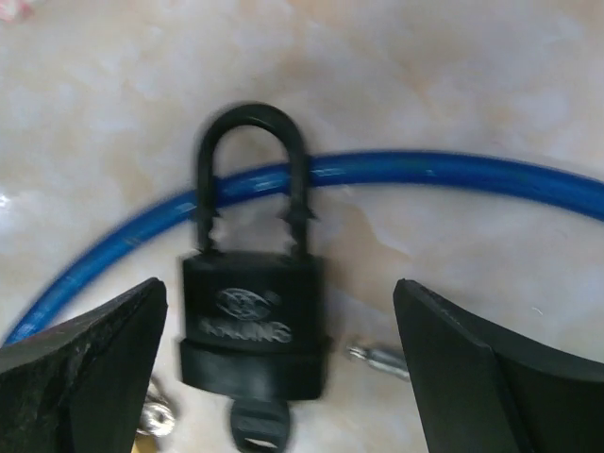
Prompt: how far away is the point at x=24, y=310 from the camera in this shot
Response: In this image, the depth of the point at x=24, y=310 is roughly 18 cm.

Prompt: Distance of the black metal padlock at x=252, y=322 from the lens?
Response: Measured from the camera, the black metal padlock at x=252, y=322 is 13 cm away.

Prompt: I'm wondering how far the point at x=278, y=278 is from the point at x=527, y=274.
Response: Measured point to point, the point at x=527, y=274 and the point at x=278, y=278 are 9 cm apart.

